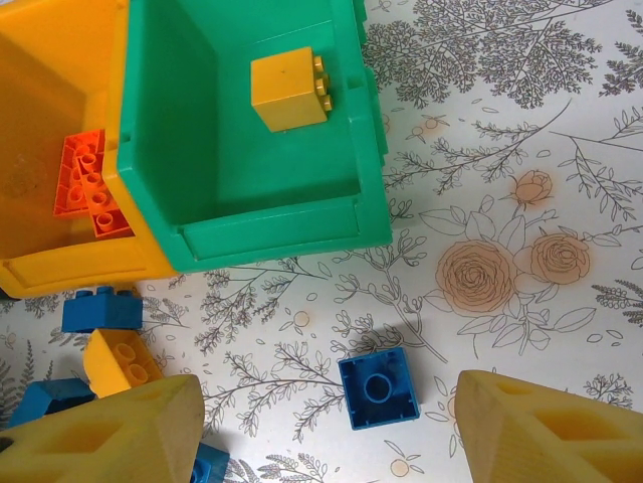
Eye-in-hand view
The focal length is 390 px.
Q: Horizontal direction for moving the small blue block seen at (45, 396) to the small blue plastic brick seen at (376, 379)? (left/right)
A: Right.
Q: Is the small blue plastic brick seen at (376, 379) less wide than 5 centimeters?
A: Yes.
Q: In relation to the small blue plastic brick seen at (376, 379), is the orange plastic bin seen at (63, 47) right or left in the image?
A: Left.
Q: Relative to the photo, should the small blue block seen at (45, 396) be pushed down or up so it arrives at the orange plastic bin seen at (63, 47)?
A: Up.
